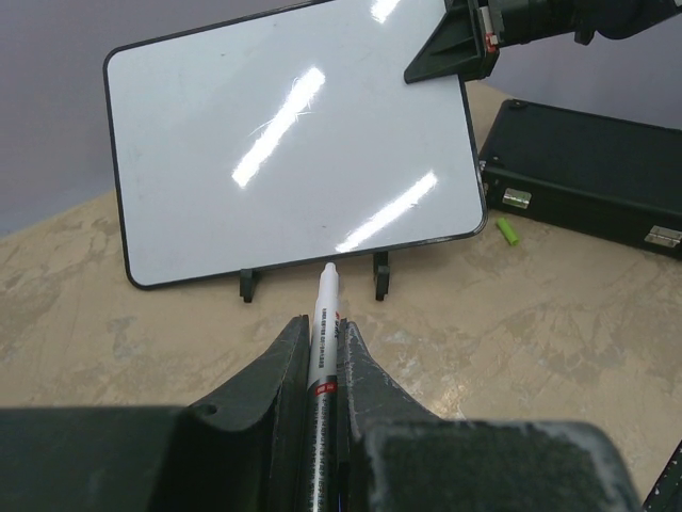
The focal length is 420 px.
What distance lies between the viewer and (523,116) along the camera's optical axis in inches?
23.86

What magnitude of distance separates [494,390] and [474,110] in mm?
525

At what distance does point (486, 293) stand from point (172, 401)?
13.69 inches

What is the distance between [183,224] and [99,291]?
0.13 m

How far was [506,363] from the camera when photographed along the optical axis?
0.41 meters

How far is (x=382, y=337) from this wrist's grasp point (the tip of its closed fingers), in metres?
0.30

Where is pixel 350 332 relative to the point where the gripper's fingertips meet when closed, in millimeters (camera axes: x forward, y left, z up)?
(-30, -9, 4)

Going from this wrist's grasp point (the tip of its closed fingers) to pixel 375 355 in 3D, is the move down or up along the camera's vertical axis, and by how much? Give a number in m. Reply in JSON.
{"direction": "down", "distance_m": 0.073}

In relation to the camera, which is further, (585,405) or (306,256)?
(306,256)

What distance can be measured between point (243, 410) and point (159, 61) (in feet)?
1.78

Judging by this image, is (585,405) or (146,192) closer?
(585,405)

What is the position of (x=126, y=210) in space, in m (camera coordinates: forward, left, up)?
(0.474, 0.255, 0.056)

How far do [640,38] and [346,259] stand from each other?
0.56 metres

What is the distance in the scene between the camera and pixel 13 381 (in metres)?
0.41

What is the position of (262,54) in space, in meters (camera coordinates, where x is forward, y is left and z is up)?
(0.474, 0.098, 0.235)

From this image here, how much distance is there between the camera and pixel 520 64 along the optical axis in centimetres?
76.6

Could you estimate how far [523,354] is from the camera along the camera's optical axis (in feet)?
1.37

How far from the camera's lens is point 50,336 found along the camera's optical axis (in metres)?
0.45

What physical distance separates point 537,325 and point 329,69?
0.36 metres

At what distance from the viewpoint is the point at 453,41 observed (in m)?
0.42

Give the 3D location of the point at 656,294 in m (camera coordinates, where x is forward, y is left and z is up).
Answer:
(0.463, -0.349, -0.040)

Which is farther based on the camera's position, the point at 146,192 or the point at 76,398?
the point at 146,192

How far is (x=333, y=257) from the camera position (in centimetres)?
46.5

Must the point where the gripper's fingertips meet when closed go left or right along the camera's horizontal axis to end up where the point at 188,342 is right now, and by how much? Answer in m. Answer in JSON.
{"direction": "left", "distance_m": 0.161}

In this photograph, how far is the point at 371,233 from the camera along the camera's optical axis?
0.46 meters
